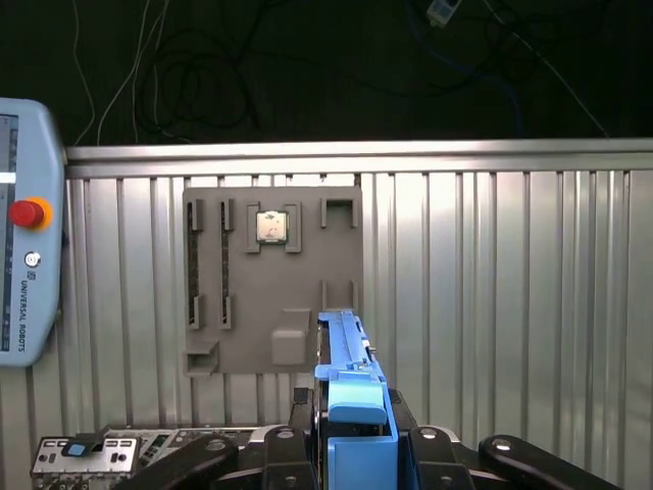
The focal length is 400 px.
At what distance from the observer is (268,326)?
0.472 meters

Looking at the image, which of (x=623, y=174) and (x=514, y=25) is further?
(x=514, y=25)

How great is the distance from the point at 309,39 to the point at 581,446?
1265mm

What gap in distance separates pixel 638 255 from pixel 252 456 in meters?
0.544

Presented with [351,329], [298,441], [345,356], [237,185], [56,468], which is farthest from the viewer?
[237,185]

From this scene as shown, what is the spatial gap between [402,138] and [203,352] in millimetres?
1059

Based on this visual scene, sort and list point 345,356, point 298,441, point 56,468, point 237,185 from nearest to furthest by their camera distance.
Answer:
1. point 298,441
2. point 345,356
3. point 56,468
4. point 237,185

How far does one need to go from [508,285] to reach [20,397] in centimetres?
60.2

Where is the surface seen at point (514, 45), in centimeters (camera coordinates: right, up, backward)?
(60.5, 65.9, -128.3)

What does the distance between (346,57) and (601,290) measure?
3.540 feet

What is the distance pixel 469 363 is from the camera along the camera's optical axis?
483mm

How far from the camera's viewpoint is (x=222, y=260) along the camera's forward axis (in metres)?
0.459

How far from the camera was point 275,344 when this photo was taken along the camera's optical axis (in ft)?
1.089

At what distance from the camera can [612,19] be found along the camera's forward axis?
1278 millimetres

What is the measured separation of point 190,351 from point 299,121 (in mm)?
1010

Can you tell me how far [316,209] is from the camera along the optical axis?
1.524 feet

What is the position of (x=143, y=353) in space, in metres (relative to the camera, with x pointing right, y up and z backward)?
(-0.220, -0.124, -0.481)

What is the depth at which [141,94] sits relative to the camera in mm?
1292

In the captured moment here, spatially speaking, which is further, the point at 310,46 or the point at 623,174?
the point at 310,46

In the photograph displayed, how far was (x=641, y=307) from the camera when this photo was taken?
0.481 meters

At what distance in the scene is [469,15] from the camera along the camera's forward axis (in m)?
1.276

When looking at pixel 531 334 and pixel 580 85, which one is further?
pixel 580 85

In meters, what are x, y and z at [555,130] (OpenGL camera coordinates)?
(0.748, 0.393, -1.305)
